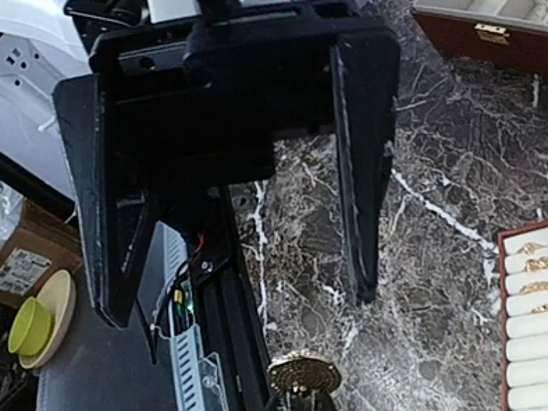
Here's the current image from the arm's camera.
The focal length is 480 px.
Point column 84, row 296 and point column 178, row 349: which of them is farther from the lens? Answer in JSON. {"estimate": "point column 84, row 296"}
How far is point column 274, row 289 from where the picture was taken? [millimeters] Answer in JSON. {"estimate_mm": 464}
How far does the camera sit from point column 537, row 396? [millimeters] Answer in JSON. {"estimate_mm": 230}
What distance is point column 518, row 251 from the camera at? [millimeters] Answer in JSON. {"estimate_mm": 285}
How far away from the viewer does point column 120, row 156 sit? [millimeters] Answer in JSON. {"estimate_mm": 152}
Now find how far point column 178, row 349 is from point column 518, row 251. [millimeters] Answer in JSON. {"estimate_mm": 376}
Along the viewing direction, how far away is point column 25, row 63? [millimeters] Answer in JSON. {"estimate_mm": 410}
